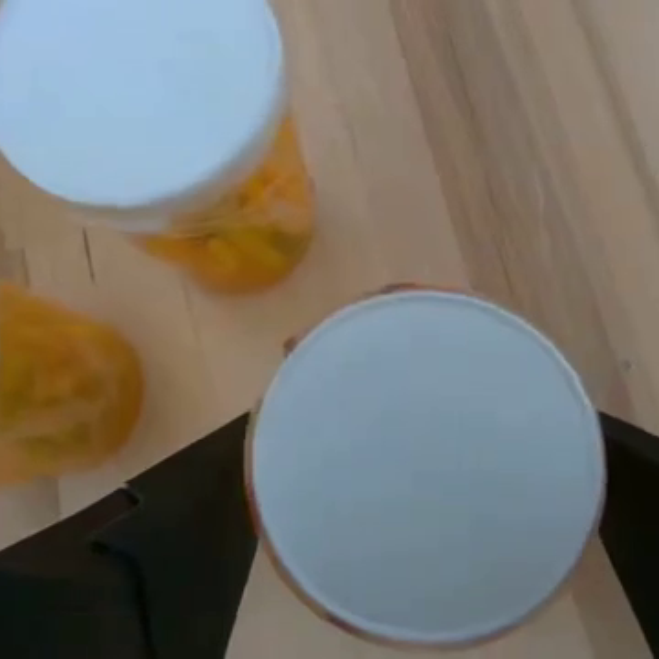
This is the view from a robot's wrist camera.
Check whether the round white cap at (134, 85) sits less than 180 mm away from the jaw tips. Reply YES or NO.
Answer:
YES
